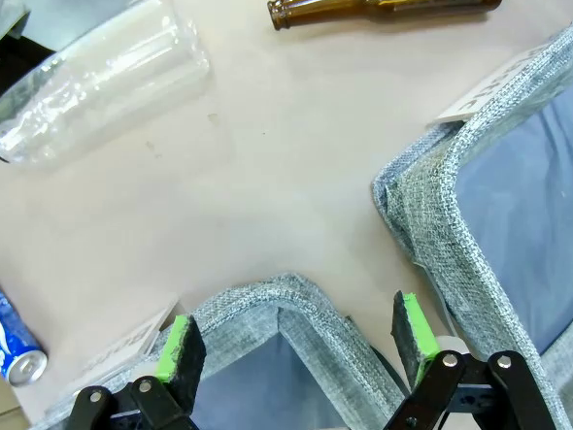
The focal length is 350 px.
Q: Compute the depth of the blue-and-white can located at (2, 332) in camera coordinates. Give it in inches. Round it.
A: Roughly 10 in
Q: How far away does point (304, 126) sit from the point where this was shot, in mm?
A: Roughly 260 mm
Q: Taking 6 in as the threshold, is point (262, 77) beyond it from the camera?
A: Yes
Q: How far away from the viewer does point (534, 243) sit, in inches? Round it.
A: Roughly 9 in
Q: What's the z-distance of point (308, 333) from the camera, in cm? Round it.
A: Roughly 23 cm
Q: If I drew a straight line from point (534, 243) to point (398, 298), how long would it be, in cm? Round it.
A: Roughly 16 cm
